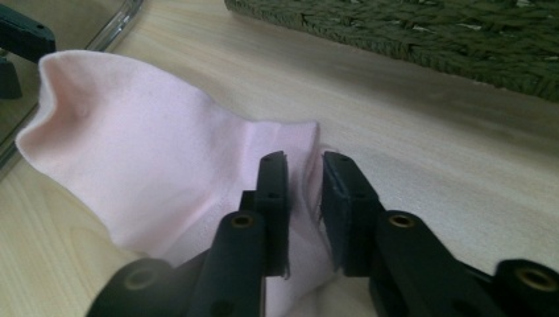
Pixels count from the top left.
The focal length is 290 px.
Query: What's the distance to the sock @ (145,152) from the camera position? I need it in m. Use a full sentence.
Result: The distance from the camera to the sock @ (145,152) is 0.129 m.
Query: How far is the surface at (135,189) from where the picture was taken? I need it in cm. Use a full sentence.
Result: The estimated depth of the surface at (135,189) from the camera is 12.2 cm.
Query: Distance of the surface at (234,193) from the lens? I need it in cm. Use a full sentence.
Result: The z-distance from the camera to the surface at (234,193) is 10.8 cm.
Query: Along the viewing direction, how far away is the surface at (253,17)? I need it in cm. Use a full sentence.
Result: The surface at (253,17) sits 17.2 cm from the camera.
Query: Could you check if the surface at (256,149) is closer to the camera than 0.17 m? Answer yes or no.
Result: Yes
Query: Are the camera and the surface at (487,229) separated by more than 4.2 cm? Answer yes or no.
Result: Yes
